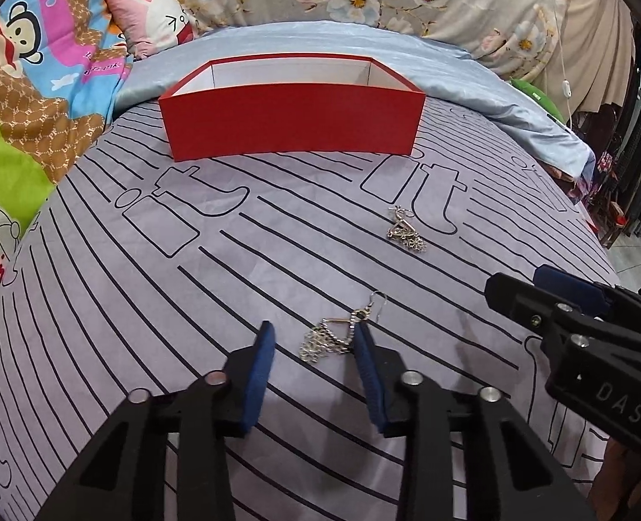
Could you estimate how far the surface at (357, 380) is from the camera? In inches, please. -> Estimated at 4.6 inches.
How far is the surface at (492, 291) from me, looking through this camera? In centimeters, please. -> About 11.2 centimeters.
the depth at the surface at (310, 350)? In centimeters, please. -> Maybe 12.4 centimeters.
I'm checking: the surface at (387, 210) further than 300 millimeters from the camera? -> No.
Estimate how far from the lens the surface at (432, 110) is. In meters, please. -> Its depth is about 0.330 meters.
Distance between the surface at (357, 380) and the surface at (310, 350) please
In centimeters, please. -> About 2.7 centimeters apart.
